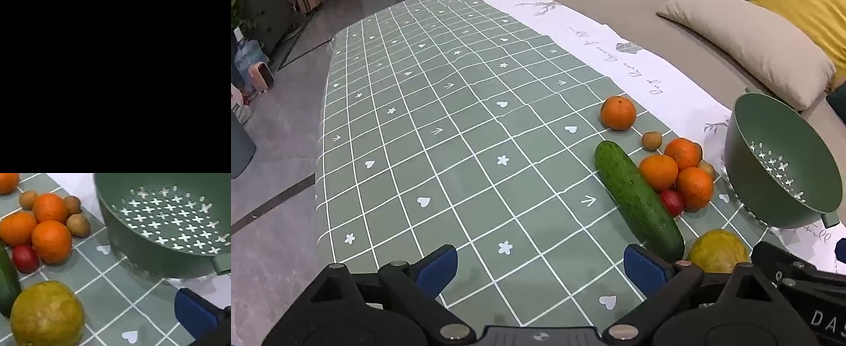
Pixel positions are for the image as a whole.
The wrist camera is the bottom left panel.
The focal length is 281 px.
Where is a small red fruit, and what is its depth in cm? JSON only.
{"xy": [26, 258], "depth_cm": 28.6}
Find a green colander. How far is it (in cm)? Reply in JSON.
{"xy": [179, 210], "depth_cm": 36.3}
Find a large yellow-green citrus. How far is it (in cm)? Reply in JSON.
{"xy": [47, 318], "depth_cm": 20.3}
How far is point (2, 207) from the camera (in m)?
0.363
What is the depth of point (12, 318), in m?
0.211
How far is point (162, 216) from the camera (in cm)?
35.6
